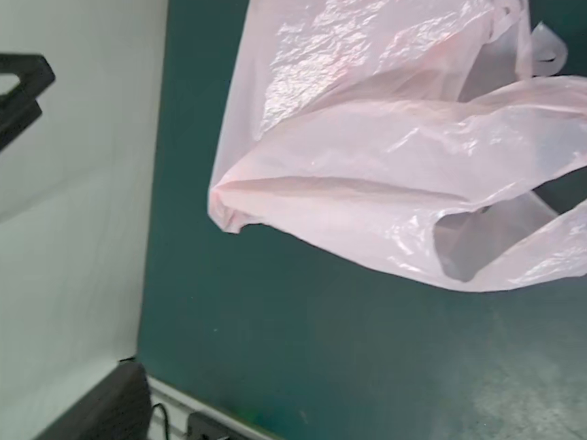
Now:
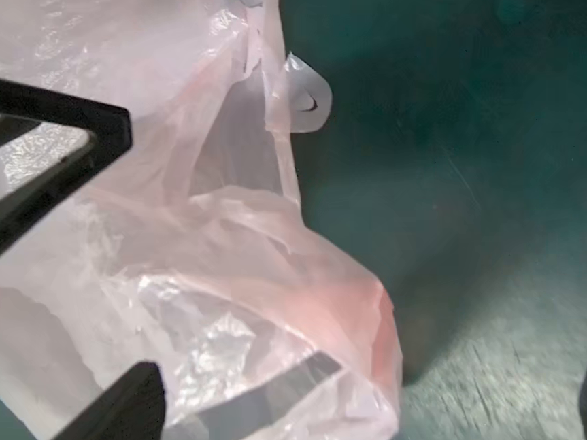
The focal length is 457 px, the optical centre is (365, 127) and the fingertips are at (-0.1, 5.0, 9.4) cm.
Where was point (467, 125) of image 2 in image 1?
out of view
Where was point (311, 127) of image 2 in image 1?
[549, 72]
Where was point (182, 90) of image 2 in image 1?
[428, 53]
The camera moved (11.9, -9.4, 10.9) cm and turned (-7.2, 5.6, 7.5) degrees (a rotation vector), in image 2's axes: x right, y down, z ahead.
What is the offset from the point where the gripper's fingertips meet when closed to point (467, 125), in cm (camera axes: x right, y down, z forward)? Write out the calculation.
Same point in image 1: out of view, so can't triangulate
Estimated depth ≈ 18.7 cm
Right of the camera = (x - centre x) · depth / focal length = (467 - 365) · 18.7 / 457 = 4.2 cm
Down from the camera = (y - centre y) · depth / focal length = (125 - 127) · 18.7 / 457 = -0.1 cm
From the fingertips = (right, down, depth) - fingertips = (4.2, -0.1, 18.7) - (-0.1, 5.0, 9.4) = (4.3, -5.1, 9.3) cm
Would the fingertips close on that exact spot? no
